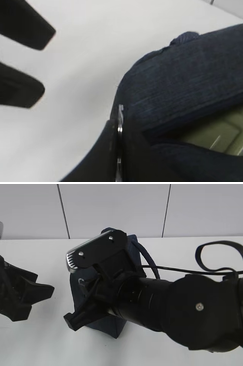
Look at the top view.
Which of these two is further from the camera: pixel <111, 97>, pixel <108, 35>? Pixel <108, 35> is more distant.
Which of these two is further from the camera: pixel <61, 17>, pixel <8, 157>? Pixel <61, 17> is more distant.
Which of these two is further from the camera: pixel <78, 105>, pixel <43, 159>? Pixel <78, 105> is more distant.
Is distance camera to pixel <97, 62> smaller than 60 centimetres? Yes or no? yes
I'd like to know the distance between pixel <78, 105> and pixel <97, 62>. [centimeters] 10 centimetres or so.
